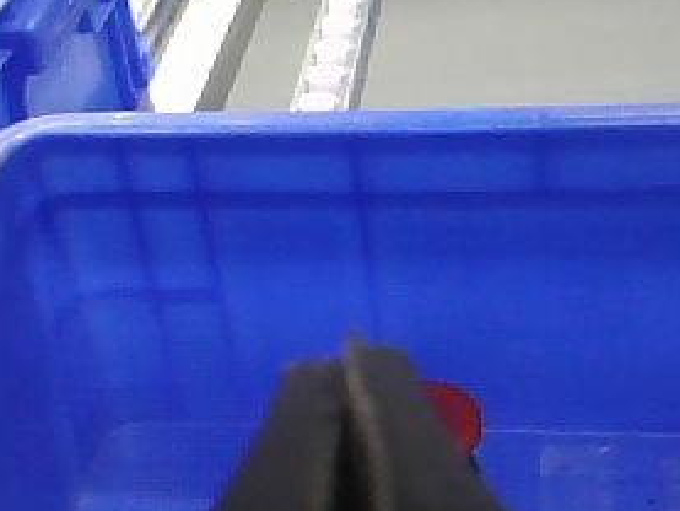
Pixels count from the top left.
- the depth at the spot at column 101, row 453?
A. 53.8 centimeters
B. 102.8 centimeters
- A
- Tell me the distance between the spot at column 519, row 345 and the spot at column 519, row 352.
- 0.4 centimeters
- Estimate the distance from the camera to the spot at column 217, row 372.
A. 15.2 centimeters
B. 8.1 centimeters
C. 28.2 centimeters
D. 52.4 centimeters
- D
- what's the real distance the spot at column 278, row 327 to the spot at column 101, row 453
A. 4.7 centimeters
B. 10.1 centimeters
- B
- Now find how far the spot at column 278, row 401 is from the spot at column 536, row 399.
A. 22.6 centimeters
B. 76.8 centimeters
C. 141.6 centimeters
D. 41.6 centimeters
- D
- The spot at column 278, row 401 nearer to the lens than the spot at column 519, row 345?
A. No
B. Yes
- B
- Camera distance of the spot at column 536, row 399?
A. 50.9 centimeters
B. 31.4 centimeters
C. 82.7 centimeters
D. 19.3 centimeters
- A
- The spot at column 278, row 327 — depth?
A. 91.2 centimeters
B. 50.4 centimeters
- B
